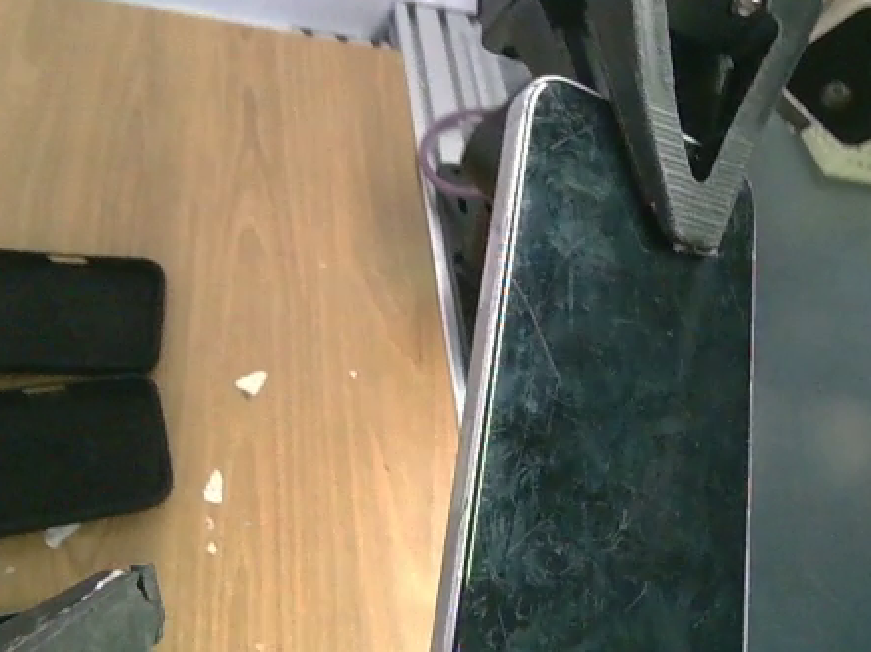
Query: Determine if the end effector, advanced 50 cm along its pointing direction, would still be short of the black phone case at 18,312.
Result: No
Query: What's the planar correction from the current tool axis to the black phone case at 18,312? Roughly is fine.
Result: Left by 27 cm; down by 10 cm
